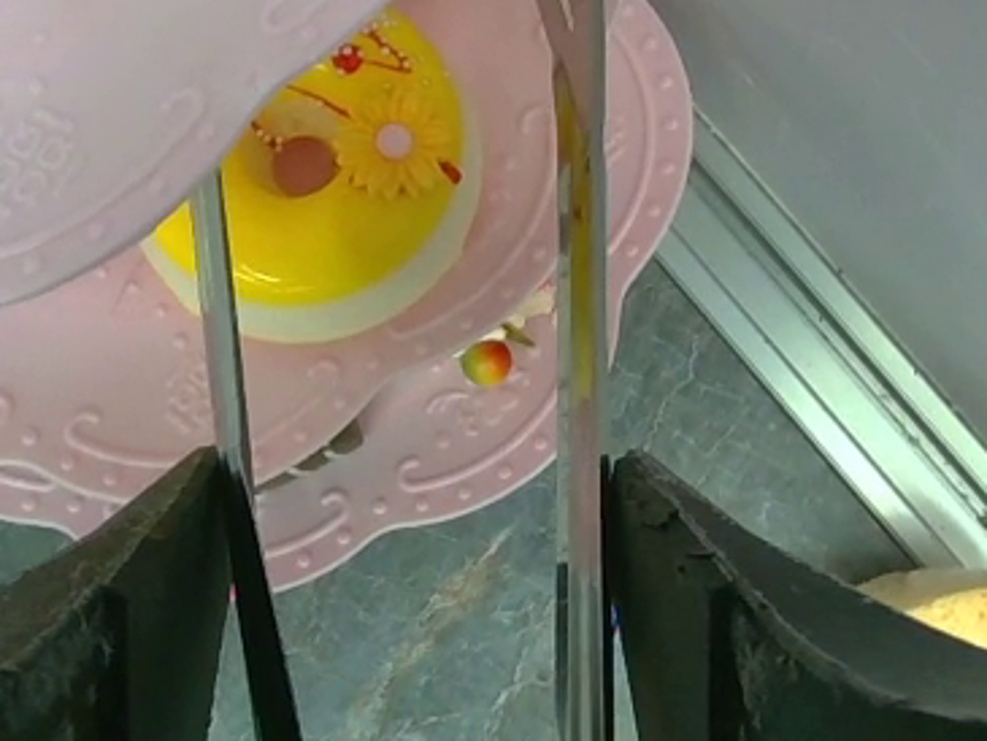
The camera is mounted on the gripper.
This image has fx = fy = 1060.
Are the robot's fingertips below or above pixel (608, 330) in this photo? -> below
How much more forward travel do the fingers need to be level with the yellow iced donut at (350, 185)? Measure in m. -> 0.063m
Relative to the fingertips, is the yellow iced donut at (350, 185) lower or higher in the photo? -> higher
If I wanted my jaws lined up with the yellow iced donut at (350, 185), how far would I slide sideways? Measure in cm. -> 1.2cm to the left
